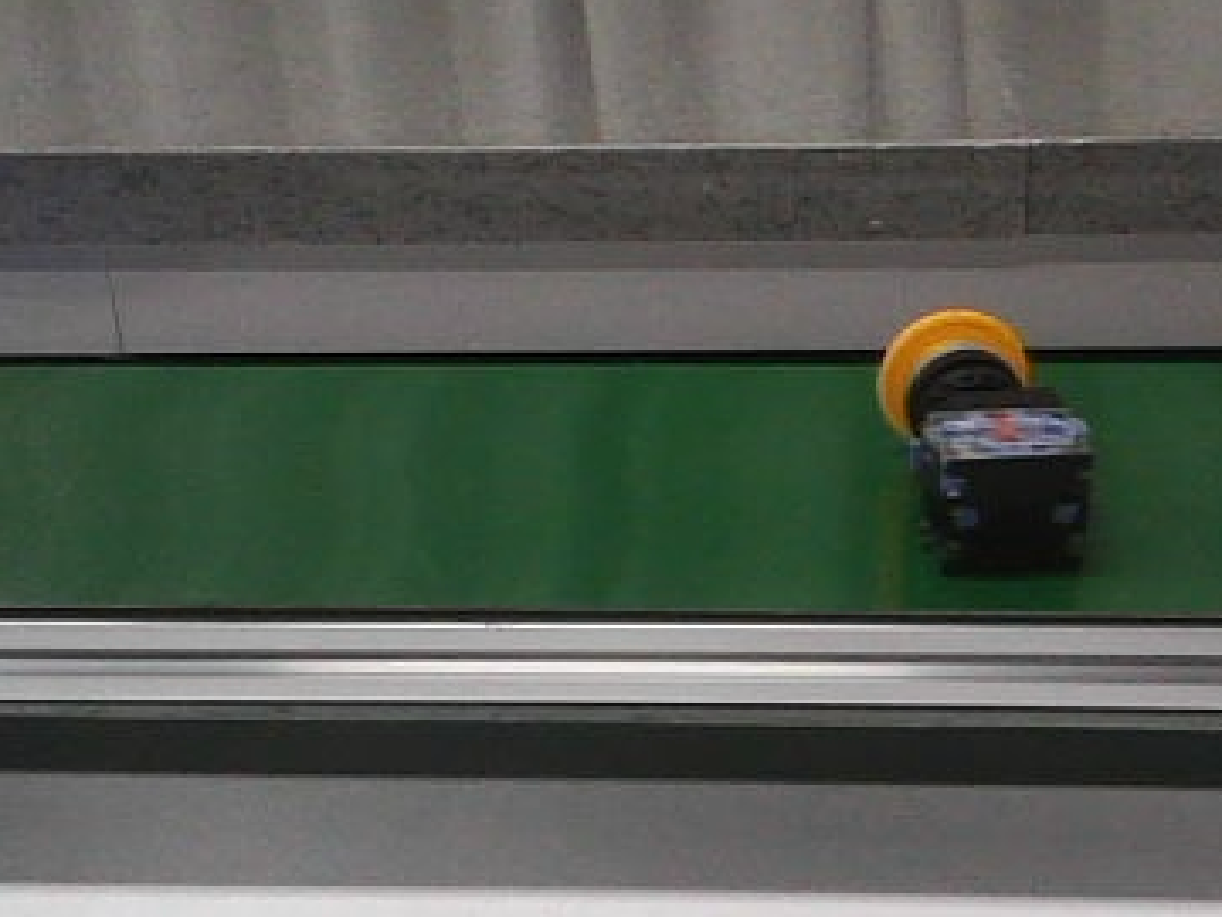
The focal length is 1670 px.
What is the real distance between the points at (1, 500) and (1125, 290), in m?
0.436
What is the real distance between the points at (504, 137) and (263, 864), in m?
0.349
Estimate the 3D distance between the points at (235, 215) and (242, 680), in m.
0.347
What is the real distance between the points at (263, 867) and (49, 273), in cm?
40.4
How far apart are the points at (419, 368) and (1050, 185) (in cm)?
28.0
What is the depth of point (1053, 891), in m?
0.376
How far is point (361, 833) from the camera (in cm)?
40.0
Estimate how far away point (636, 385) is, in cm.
47.8
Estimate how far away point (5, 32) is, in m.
1.289
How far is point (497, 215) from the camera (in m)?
0.661
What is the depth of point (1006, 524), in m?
0.368
